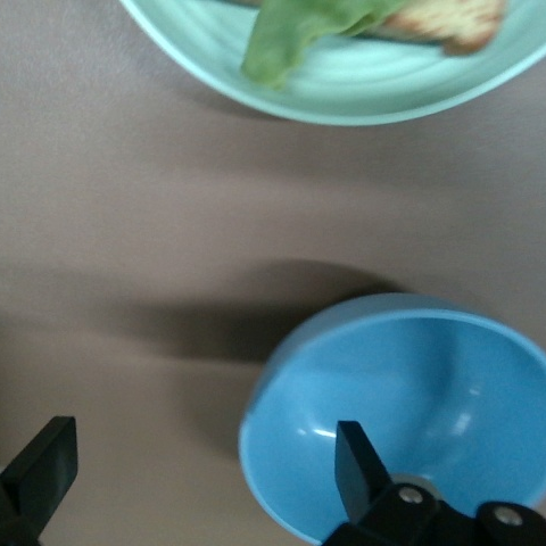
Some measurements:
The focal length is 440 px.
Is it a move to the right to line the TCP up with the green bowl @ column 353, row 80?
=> Yes
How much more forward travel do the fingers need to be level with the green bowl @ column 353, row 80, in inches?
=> Approximately 0.7 inches
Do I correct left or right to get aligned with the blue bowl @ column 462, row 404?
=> Right
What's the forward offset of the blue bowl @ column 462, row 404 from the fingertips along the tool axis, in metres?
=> Approximately 0.058 metres
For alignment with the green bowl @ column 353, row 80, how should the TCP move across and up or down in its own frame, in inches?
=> Right by 2.2 inches; up by 5.4 inches
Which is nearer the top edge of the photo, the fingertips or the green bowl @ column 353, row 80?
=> The green bowl @ column 353, row 80
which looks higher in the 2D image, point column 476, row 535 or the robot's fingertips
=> The robot's fingertips
